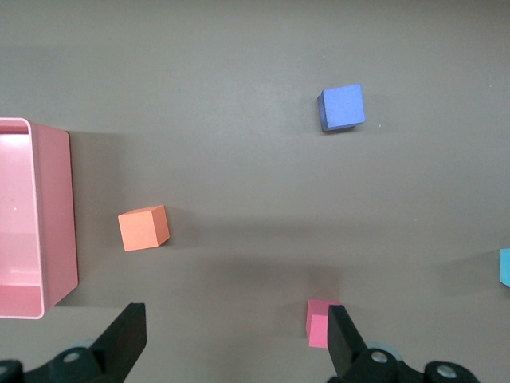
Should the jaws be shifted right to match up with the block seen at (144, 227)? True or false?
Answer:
false
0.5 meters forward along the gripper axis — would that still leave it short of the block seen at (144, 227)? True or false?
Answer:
false
